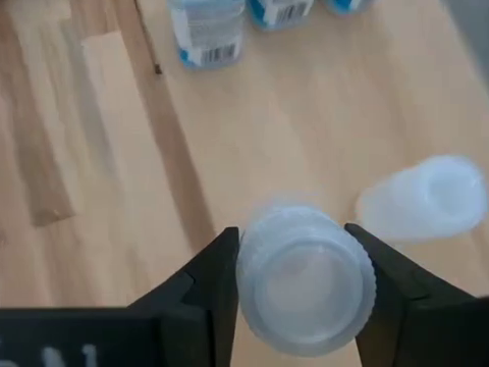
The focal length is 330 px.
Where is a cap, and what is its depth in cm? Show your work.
Position in the image: (247, 267)
Endpoints: (236, 281), (375, 281)
Apparent span = 375 - 236 = 139 px
Real span ≈ 3.3 cm
Distance = focal length * real span / apparent span = 330 * 3.3 / 139 = 7.8 cm
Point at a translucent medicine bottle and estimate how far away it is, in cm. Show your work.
Position in the image: (305, 275)
Endpoints: (236, 281), (375, 281)
Apparent span = 375 - 236 = 139 px
Real span ≈ 3.3 cm
Distance = focal length * real span / apparent span = 330 * 3.3 / 139 = 7.8 cm
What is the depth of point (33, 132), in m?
0.330
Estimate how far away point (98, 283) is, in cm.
30.3
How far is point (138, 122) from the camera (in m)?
0.343
